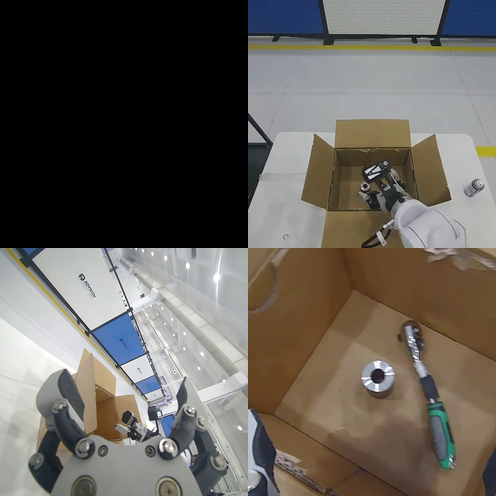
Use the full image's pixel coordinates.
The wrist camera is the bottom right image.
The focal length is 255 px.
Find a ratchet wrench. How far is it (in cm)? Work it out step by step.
Position in the image: (430, 394)
Opposite edges: (408, 321), (451, 469)
Apparent size = sqrt((451 - 408)^2 + (469 - 321)^2) = 154 px
True size ≈ 19.8 cm
Depth = focal length * true size / apparent size = 255 * 19.8 / 154 = 32.8 cm
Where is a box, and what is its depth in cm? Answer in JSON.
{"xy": [289, 332], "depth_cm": 29.1}
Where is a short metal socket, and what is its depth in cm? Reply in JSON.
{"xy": [378, 379], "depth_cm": 31.9}
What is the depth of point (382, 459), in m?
0.333
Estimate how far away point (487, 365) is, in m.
0.354
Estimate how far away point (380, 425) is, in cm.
34.3
